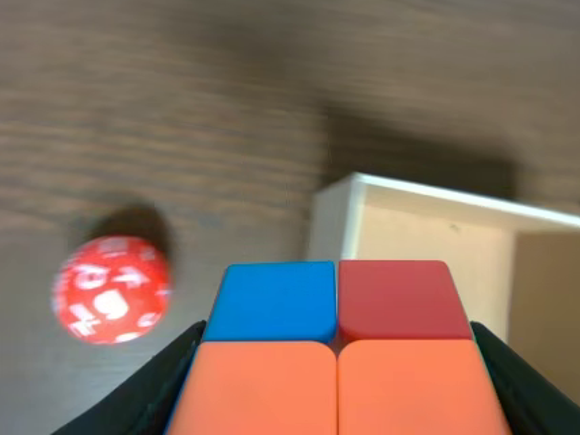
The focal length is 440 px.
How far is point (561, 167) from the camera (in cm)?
40.9
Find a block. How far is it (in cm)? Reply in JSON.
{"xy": [275, 305], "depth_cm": 8.4}
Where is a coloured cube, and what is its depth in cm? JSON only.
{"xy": [399, 301], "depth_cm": 8.5}
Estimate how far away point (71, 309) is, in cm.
24.1
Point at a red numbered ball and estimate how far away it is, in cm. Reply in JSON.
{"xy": [109, 300], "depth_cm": 24.0}
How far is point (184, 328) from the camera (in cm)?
30.8
